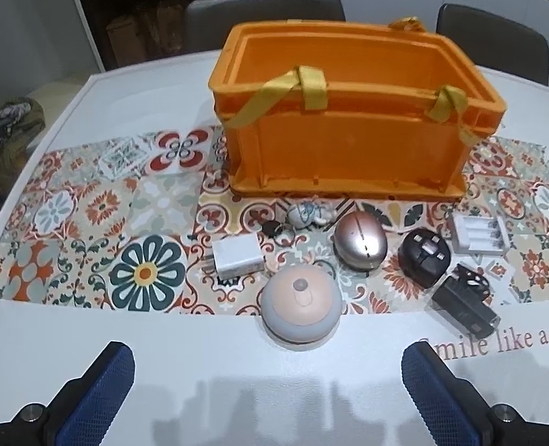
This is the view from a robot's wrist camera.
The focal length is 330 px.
Input: Is the white tabletop at [166, 396] in front of the round black plug adapter at [425, 255], as seen from the camera? Yes or no?
Output: yes
Input: Is the orange crate at [352, 125] in front of the surface at [120, 223], as seen from the camera? Yes or no?
Output: yes
Input: Is the patterned runner at [86, 231] in front of the round peach-topped lamp at [301, 311], as seen from the camera? Yes or no?
Output: no
Input: dist the surface at [395, 236] to the white battery holder at [479, 234] in cm?
Output: 10.8 cm
Input: So which is further, the rose-coloured egg-shaped case at [361, 242] or the surface at [253, 413]?
Output: the rose-coloured egg-shaped case at [361, 242]
Input: Am I right that the surface at [280, 386] is closer to the camera than the surface at [213, 281], or not? Yes or no?
Output: yes
Input: The white battery holder at [479, 234] is less than 52 cm from camera, true? Yes or no?
Output: yes
